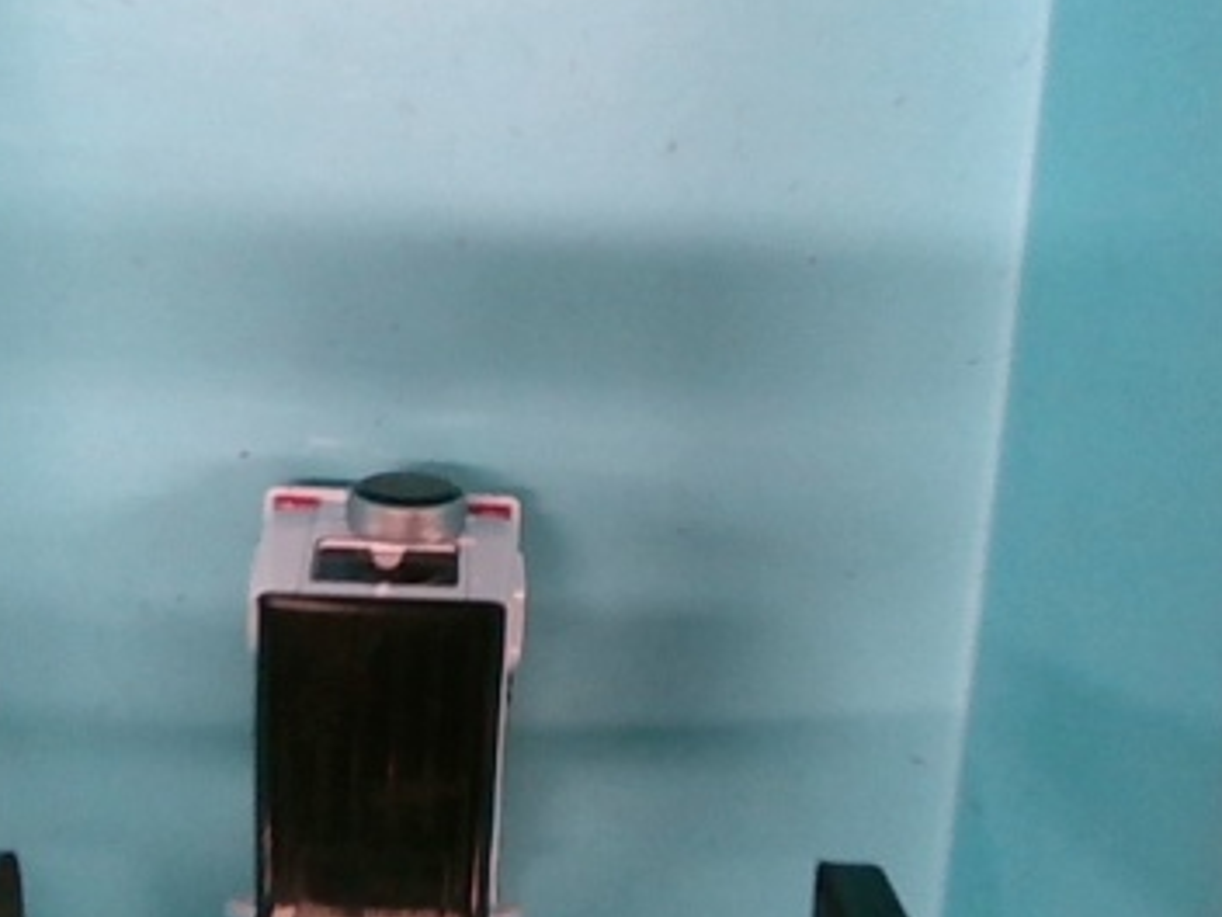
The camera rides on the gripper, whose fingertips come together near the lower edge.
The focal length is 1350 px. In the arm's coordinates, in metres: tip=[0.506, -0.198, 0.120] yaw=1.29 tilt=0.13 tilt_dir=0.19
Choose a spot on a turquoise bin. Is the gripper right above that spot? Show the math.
Turquoise bin: pixel (793, 74)
Spot straight below the gripper: (428, 651)
Offset right in the picture ≈ 0.074 m
Offset up in the picture ≈ 0.098 m
Picture right, in the arm's axes = (cos(yaw), sin(yaw)) = (cos(1.29), sin(1.29)) = (0.277, 0.961)
Picture up, in the arm's axes = (-sin(yaw), cos(yaw)) = (-0.961, 0.277)
Move = offset right × picture right + offset up × picture up = 0.074 × (0.277, 0.961) + 0.098 × (-0.961, 0.277) = (-0.074, 0.098) m
New position = tip + move = (0.506, -0.198) + (-0.074, 0.098) = (0.432, -0.100) m
Distance to move = √((-0.074)² + 0.098²) = 0.123 m
Lined up (within 0.02 m)? 0.123 ≥ 0.02, so no
